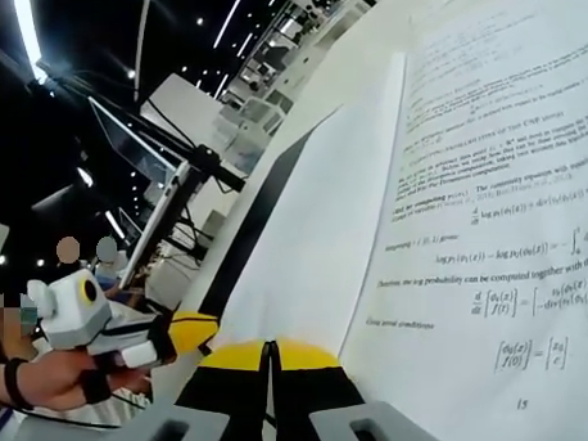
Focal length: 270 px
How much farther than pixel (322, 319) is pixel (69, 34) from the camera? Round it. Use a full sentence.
The extra depth of pixel (69, 34) over pixel (322, 319) is 149 centimetres.
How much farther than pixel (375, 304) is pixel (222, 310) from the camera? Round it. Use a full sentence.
The extra depth of pixel (222, 310) over pixel (375, 304) is 16 centimetres.
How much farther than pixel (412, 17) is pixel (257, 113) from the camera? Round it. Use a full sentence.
The extra depth of pixel (257, 113) over pixel (412, 17) is 285 centimetres.
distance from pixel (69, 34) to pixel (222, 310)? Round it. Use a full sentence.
In the real scene, pixel (69, 34) and pixel (222, 310) are separated by 339 centimetres, point to point.
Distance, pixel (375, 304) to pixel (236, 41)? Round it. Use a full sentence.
Pixel (375, 304) and pixel (236, 41) are 598 centimetres apart.
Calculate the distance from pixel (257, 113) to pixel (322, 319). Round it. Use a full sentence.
Pixel (322, 319) lies at a distance from pixel (257, 113) of about 334 centimetres.
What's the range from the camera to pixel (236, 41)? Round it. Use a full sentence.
Measured from the camera, pixel (236, 41) is 464 centimetres away.
